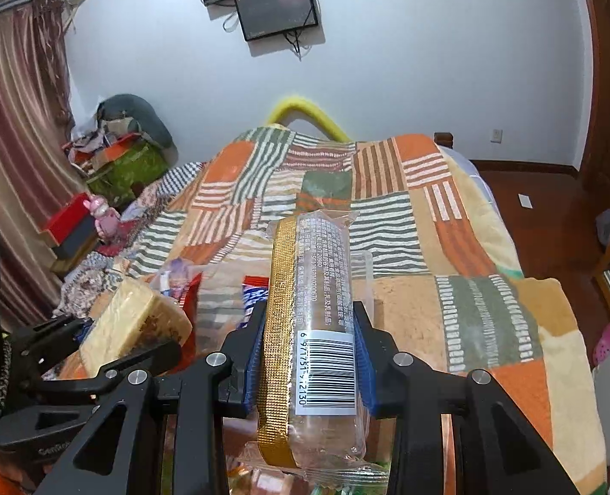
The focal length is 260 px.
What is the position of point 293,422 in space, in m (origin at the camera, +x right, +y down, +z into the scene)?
(-0.004, 0.060, 0.076)

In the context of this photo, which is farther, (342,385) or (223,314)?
(223,314)

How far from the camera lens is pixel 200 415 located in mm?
55

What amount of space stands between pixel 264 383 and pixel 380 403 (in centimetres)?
4.3

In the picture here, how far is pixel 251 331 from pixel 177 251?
21.79 inches

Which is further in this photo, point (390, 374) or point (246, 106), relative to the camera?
point (246, 106)

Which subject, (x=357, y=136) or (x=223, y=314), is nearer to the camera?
(x=223, y=314)

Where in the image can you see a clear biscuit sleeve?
(318, 329)

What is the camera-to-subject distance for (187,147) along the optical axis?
63.51 inches

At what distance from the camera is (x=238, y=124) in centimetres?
148.9

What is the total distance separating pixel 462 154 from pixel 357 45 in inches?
36.82

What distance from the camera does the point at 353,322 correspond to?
0.103 metres

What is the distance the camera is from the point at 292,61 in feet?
3.915

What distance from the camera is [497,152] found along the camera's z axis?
133.9cm

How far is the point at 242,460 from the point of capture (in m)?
0.166

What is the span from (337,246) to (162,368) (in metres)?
0.118

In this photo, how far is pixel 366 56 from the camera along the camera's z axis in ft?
3.672

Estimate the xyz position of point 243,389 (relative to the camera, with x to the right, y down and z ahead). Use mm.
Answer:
(-19, 42, 70)
